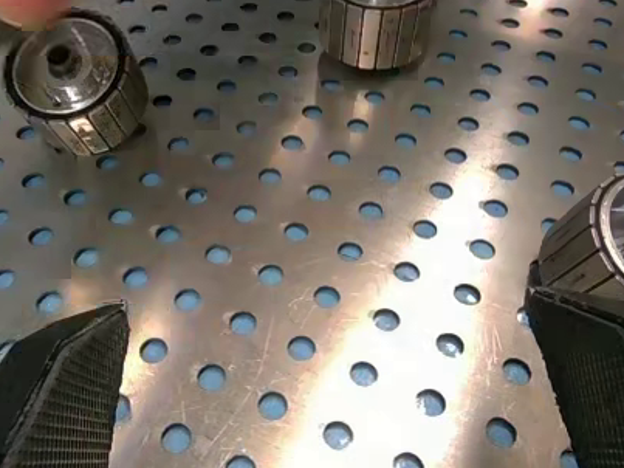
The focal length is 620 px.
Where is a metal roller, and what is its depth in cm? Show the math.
Position in the image: (378, 0)
Edge pixels: (320, 6), (430, 18)
Size in the image = sqrt((430 - 320)^2 + (18 - 6)^2) = 111 px
Physical size ≈ 3.9 cm
Depth = focal length * physical size / size in the image = 620 * 3.9 / 111 = 21.8 cm
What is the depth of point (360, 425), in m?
0.150
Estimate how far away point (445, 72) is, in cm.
22.5
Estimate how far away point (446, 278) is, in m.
0.174
